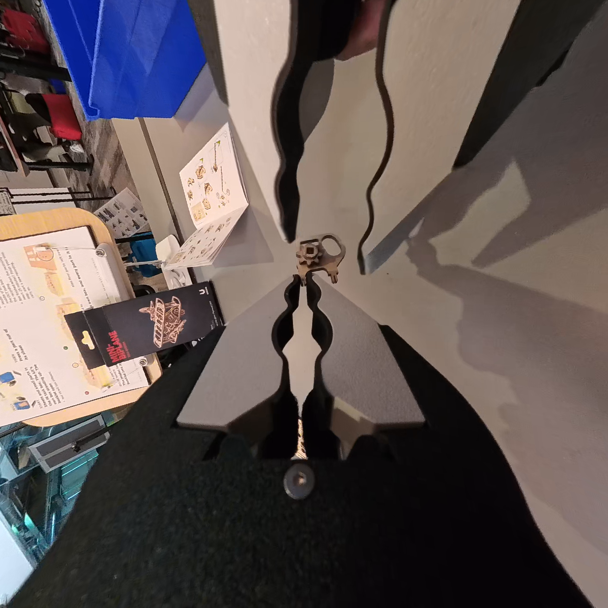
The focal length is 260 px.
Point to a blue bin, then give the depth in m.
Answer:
(131, 56), 0.239 m

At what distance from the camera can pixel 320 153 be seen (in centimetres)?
21.7

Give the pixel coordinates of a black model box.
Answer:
(148, 326)

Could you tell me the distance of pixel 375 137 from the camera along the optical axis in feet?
0.596

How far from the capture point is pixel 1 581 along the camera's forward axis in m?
3.386

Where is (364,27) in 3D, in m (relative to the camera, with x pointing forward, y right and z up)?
(0.092, 0.022, 0.100)

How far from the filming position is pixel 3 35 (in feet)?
9.642

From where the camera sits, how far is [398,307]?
0.212m

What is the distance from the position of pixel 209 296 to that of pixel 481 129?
43.9cm

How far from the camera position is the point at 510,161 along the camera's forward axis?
5.38 inches

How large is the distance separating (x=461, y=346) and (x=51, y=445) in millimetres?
2023

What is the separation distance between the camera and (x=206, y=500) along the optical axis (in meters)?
0.047

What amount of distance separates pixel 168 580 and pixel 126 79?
15.48 inches

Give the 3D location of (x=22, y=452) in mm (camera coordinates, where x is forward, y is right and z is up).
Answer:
(4385, -4837, -2550)

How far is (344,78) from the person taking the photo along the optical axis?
18.4 cm

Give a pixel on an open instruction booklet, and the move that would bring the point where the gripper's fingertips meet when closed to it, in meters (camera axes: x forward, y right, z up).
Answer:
(210, 200), offset (0.207, -0.132, 0.131)

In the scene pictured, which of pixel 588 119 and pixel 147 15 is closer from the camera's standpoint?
pixel 588 119

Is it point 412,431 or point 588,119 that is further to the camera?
point 588,119

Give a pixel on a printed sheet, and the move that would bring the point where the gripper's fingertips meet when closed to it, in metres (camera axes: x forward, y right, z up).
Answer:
(42, 315), offset (0.256, -0.419, -0.033)

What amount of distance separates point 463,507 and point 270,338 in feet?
0.213
